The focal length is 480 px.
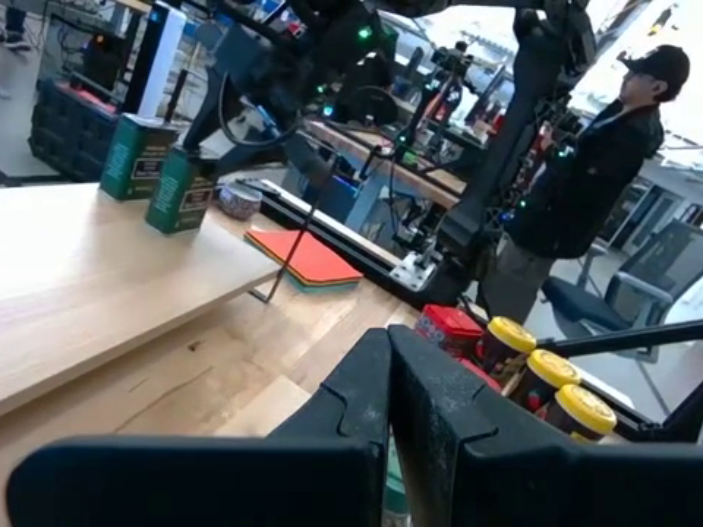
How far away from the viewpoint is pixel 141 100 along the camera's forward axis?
287.0 centimetres

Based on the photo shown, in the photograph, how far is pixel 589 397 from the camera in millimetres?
417

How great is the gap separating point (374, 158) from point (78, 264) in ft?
6.96

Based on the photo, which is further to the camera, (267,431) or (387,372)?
(267,431)

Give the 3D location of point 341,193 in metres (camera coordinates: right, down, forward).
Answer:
(-0.054, -0.381, 2.611)

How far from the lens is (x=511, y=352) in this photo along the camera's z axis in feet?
1.56

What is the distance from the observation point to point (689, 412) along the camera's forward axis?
0.62 meters

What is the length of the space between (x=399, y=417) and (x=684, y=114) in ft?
15.12

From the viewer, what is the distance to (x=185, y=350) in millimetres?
394

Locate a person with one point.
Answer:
(599, 147)

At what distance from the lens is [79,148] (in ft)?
7.71

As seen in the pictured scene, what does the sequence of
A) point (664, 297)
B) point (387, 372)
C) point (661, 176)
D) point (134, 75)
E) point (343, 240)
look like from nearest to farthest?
point (387, 372)
point (343, 240)
point (664, 297)
point (134, 75)
point (661, 176)

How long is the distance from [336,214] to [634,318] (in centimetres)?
165.8

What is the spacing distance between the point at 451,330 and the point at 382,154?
1.96 meters

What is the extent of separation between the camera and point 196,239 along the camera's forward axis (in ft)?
1.57

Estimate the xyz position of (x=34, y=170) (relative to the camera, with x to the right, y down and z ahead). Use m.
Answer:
(-1.585, -0.465, 2.313)

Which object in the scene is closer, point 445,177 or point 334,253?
point 334,253

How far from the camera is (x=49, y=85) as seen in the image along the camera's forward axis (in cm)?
233.9
